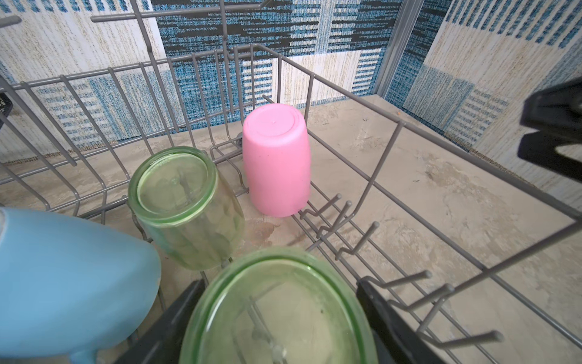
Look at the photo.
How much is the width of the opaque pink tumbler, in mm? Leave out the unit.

66

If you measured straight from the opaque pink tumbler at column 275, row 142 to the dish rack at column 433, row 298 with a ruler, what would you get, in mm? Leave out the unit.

151

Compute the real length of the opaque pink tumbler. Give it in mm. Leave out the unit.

118

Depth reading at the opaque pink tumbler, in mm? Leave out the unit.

175

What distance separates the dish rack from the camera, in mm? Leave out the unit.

131

